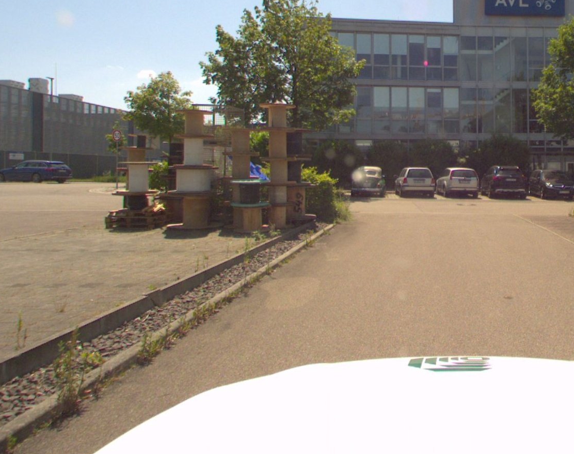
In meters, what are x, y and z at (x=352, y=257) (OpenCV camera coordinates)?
(1.18, 0.53, 8.85)

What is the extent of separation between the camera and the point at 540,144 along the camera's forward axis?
32.8m

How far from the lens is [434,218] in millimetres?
14241

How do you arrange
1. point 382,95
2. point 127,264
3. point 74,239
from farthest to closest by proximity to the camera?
1. point 382,95
2. point 74,239
3. point 127,264

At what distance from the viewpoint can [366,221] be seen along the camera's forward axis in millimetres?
14098

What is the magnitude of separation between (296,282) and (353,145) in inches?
941

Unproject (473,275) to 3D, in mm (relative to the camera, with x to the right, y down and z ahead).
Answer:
(2593, 704, 6720)

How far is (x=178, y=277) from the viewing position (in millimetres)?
7176

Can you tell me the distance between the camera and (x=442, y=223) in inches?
508

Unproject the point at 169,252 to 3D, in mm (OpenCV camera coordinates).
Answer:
(-1741, 364, 9239)

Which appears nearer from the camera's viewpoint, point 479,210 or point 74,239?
point 74,239

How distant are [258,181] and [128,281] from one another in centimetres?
488

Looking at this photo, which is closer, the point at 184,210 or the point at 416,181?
the point at 184,210

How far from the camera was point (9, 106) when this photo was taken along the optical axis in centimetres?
5906

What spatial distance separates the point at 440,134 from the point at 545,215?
60.2 feet

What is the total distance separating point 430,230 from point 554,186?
14.0 m

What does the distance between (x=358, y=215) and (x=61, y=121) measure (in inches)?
2273

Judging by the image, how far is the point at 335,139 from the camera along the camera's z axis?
3369 cm

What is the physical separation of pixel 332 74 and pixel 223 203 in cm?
1532

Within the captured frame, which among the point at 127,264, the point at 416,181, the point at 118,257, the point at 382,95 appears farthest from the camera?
the point at 382,95

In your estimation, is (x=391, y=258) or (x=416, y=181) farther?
(x=416, y=181)

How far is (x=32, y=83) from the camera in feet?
228

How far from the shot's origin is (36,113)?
6237 cm
